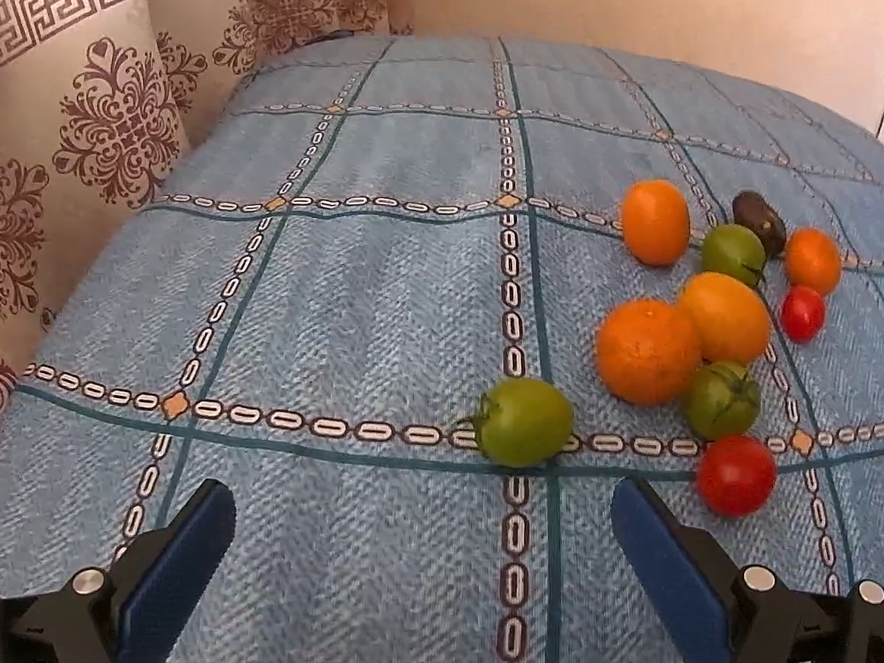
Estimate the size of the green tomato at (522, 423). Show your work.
Physical size ≈ 2.7 cm
Edge pixels: (522, 377), (522, 467)
Size in the image = 467 − 377 = 90 px
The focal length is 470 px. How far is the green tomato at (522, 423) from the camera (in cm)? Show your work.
Depth = focal length × physical size ÷ size in the image = 470 × 2.7 ÷ 90 = 14.1 cm
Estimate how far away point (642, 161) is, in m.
0.272
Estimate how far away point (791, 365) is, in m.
0.167
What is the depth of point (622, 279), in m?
0.200
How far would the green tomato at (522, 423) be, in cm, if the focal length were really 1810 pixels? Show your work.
Depth = focal length × physical size ÷ size in the image = 1810 × 2.7 ÷ 90 = 54.3 cm
